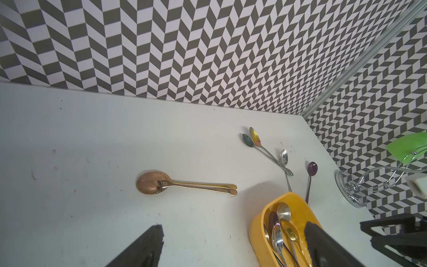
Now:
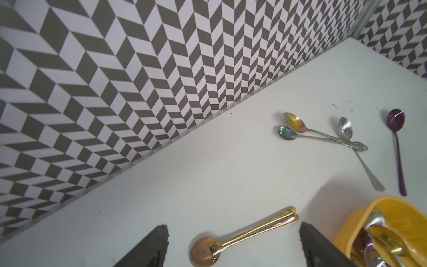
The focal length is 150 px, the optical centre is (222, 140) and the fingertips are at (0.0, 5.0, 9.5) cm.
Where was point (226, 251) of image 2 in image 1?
[173, 189]
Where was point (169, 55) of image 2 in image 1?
[175, 29]
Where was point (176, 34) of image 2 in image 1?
[186, 19]
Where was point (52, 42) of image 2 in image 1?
out of view
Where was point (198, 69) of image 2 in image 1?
[190, 55]
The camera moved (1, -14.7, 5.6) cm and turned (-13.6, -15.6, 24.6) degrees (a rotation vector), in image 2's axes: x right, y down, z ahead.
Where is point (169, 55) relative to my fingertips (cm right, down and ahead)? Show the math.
In image 1: (175, 29)
Lens distortion: small, but non-square pixels can throw off triangulation
Estimated depth ~ 23.1 cm
Right of the camera ~ -8.3 cm
Down from the camera ~ -12.4 cm
Offset = (right, down, depth) - fingertips = (-8.3, -12.4, 23.1) - (0.0, 5.0, 9.5) = (-8.3, -17.4, 13.6) cm
Between the fingers? no
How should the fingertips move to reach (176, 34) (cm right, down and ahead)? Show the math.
In image 1: (186, 19)
Lens distortion: small, but non-square pixels can throw off triangulation
Estimated depth ~ 21.7 cm
Right of the camera ~ -6.8 cm
Down from the camera ~ -14.5 cm
Offset = (right, down, depth) - fingertips = (-6.8, -14.5, 21.7) - (0.0, 5.0, 9.5) = (-6.8, -19.5, 12.2) cm
Between the fingers? no
